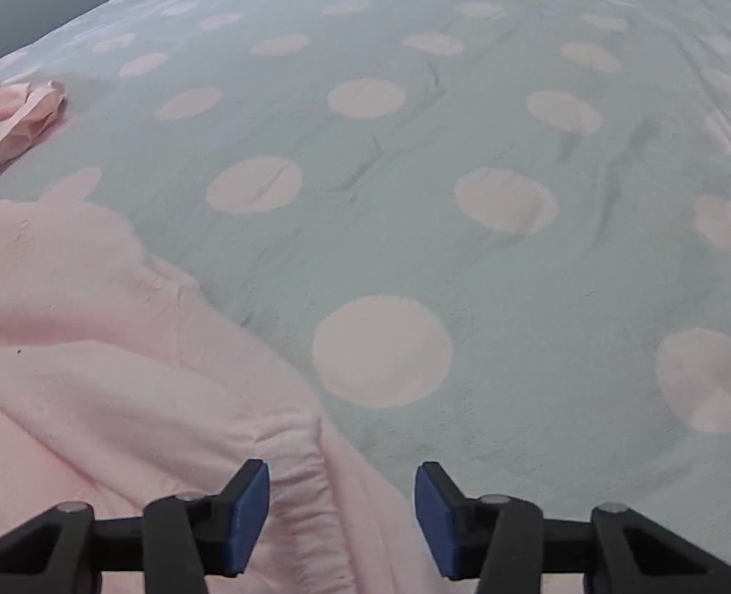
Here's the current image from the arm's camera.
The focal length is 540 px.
Q1. the camera and the surface at (395, 173) less than 20 cm apart?
(A) Yes
(B) No
A1. B

Q2. Work out how far the surface at (154, 584) is from the camera's viewpoint.
(A) 11.8 cm
(B) 6.2 cm
A2. B

Q3. Which one's nearer, the surface at (716, 388) or the surface at (351, 275)?
(A) the surface at (351, 275)
(B) the surface at (716, 388)
A3. B

Q4. Along the viewing direction, how far away is the surface at (165, 217)?
(A) 38.2 cm
(B) 25.1 cm
A4. A

Q5. Roughly how far is the surface at (716, 388) from the surface at (157, 322) in the actual scene?
(A) 16.5 cm
(B) 51.5 cm
(C) 29.1 cm
(D) 9.3 cm
A5. C

Q6. Where along the depth axis is the surface at (507, 452), counting from the camera?
(A) 95.2 cm
(B) 47.7 cm
(C) 12.0 cm
(D) 23.9 cm
A6. D

Q7. Measure the straight-line distance from the surface at (165, 217) to the surface at (395, 173).
(A) 17.3 cm
(B) 11.2 cm
A7. A

